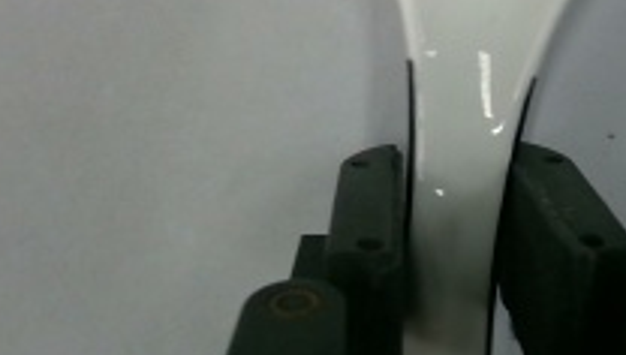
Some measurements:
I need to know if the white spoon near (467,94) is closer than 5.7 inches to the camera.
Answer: yes
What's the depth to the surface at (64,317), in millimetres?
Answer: 118 millimetres from the camera.
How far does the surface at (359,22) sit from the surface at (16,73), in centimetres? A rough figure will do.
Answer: They're about 6 centimetres apart.
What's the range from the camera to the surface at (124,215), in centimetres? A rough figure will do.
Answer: 11 centimetres.
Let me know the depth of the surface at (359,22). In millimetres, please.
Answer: The surface at (359,22) sits about 105 millimetres away.
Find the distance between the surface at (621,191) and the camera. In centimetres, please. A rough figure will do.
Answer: That's 10 centimetres.
